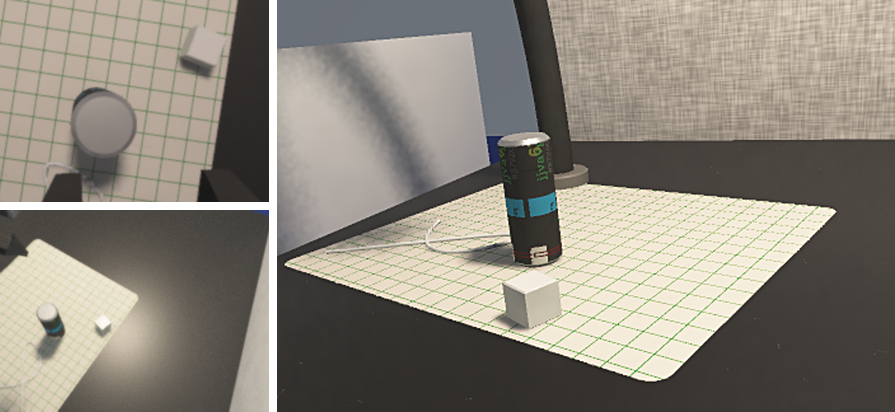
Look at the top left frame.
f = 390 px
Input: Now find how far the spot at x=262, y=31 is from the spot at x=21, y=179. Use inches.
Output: About 12.7 inches.
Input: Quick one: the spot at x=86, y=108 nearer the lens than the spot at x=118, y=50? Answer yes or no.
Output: Yes.
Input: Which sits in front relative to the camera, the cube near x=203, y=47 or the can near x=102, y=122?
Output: The can.
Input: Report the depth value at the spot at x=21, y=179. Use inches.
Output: About 16.8 inches.
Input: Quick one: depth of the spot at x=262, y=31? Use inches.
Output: About 18.1 inches.
